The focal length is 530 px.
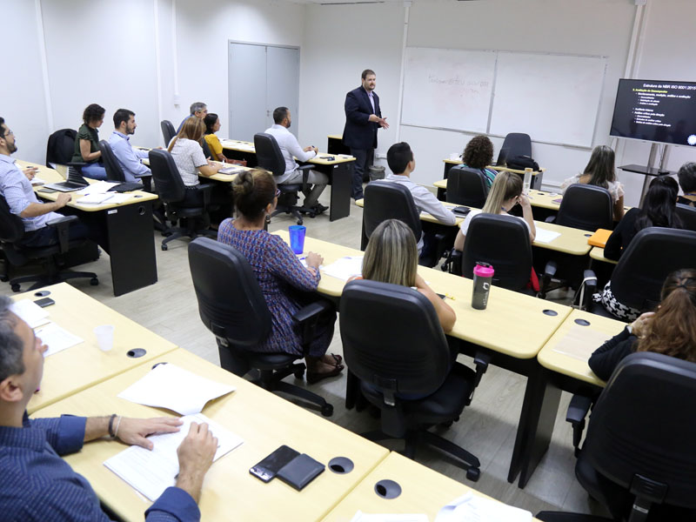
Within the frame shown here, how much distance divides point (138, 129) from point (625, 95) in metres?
6.26

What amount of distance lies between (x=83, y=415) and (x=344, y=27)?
28.4 feet

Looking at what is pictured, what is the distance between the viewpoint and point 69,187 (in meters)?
4.33

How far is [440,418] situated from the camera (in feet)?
7.04

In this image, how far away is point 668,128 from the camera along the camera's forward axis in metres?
6.02

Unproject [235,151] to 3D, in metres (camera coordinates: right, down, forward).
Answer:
(-1.50, -1.45, 7.08)

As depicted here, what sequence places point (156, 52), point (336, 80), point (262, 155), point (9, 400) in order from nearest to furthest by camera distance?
point (9, 400) < point (262, 155) < point (156, 52) < point (336, 80)

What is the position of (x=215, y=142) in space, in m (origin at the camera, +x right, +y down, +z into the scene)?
(-1.55, -1.39, 6.22)

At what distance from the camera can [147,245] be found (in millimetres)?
4304

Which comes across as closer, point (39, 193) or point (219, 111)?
point (39, 193)

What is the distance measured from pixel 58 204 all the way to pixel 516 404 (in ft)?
10.8

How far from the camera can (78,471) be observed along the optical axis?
1349mm

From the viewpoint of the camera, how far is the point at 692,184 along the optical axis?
4.03 metres

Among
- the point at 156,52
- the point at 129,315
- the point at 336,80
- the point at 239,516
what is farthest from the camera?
the point at 336,80

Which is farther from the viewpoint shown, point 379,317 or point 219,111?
point 219,111

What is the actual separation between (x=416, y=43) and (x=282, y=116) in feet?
10.8

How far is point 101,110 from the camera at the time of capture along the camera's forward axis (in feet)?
17.5

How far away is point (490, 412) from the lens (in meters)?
2.90

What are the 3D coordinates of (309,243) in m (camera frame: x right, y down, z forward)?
(-0.23, -0.11, 3.19)

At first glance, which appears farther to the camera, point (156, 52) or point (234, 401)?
point (156, 52)

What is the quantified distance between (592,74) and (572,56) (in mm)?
359

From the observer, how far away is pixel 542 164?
7.45 m

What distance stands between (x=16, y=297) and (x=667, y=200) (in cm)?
342
